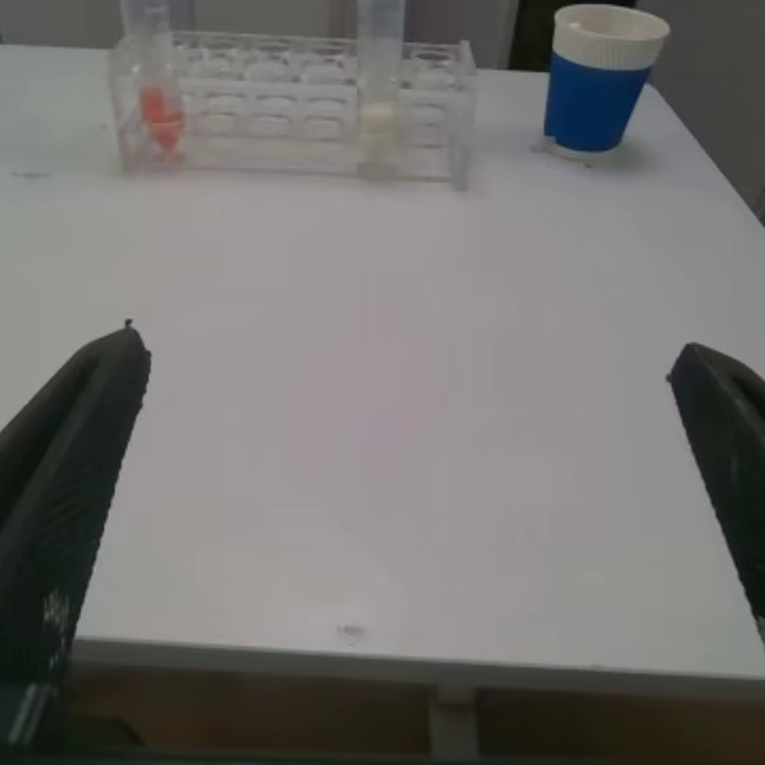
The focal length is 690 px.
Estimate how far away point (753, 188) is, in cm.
154.9
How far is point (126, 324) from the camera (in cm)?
35.7
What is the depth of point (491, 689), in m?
0.245
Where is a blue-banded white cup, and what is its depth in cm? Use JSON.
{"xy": [608, 39], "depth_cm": 44.8}
